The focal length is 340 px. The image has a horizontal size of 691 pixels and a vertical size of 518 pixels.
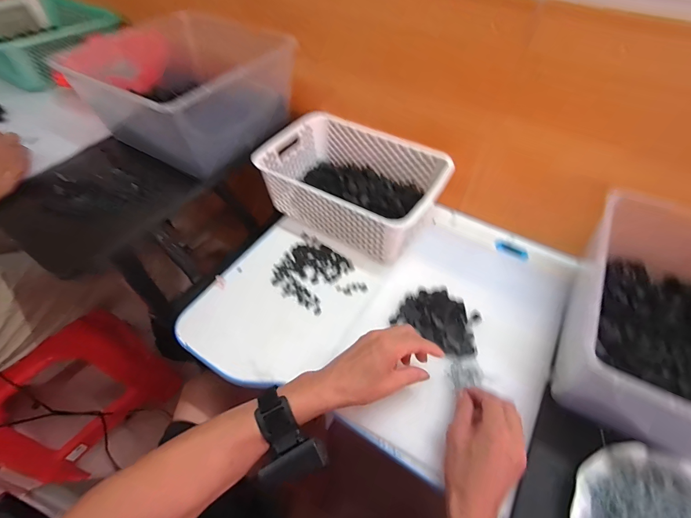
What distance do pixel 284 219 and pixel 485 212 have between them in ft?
1.24

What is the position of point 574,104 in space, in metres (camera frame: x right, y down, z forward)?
(0.334, -0.227, 0.500)

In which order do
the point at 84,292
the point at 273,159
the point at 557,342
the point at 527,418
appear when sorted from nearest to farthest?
the point at 527,418, the point at 557,342, the point at 273,159, the point at 84,292

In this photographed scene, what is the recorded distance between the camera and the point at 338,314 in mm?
537

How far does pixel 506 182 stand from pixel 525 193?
0.04 metres

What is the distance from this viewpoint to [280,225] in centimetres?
65.7

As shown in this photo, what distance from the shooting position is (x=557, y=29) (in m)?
0.47

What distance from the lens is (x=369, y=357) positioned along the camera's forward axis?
1.257 feet

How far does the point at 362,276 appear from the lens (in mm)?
587

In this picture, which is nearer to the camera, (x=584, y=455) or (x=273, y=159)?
(x=584, y=455)

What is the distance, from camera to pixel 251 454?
35.3cm

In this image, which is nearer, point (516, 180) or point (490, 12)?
point (490, 12)

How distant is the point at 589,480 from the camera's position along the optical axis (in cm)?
36.6

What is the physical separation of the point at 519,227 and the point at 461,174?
141 millimetres

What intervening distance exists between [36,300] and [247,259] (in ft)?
1.47

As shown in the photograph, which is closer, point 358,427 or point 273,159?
point 358,427

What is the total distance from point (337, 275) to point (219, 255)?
11.95 inches

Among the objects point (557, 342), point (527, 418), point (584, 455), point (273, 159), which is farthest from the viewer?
point (273, 159)

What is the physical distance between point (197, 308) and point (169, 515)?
0.936 feet

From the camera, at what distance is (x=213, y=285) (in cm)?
56.4

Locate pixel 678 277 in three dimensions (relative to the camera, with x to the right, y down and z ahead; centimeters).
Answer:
(50.7, 2.8, 52.1)

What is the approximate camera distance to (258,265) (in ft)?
1.97

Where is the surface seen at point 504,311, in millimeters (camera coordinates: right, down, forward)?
(245, 81, 529)
